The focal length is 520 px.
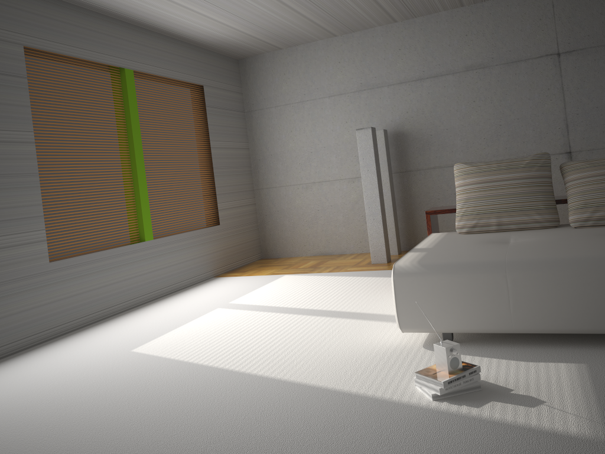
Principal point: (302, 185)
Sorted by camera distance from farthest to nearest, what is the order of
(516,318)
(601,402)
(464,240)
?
(464,240), (516,318), (601,402)

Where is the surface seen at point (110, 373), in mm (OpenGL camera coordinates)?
(-1269, -1245, -3448)

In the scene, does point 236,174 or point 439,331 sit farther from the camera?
point 236,174

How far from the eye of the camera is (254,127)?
320 inches

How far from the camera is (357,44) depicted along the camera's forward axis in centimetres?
741

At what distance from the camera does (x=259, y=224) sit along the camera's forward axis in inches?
322

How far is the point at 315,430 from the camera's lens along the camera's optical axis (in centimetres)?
233

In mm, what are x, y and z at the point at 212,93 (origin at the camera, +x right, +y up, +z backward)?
(-1273, 1300, -7377)

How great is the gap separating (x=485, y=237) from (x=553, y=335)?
38.6 inches

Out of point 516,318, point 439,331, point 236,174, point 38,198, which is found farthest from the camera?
point 236,174

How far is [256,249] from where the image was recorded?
8056 millimetres

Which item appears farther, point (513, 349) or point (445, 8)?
point (445, 8)

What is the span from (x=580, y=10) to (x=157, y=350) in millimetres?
6042

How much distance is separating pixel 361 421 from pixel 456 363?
0.56 meters

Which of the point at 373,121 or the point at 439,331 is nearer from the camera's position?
the point at 439,331

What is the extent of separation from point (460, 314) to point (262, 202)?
208 inches

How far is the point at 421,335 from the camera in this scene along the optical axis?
11.4ft

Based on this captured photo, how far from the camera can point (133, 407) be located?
112 inches

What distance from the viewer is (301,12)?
6.29m

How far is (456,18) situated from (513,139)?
5.77ft

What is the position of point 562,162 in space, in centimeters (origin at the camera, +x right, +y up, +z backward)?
(322, 28, -645)

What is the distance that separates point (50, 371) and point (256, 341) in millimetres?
1447

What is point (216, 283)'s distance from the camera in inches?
254
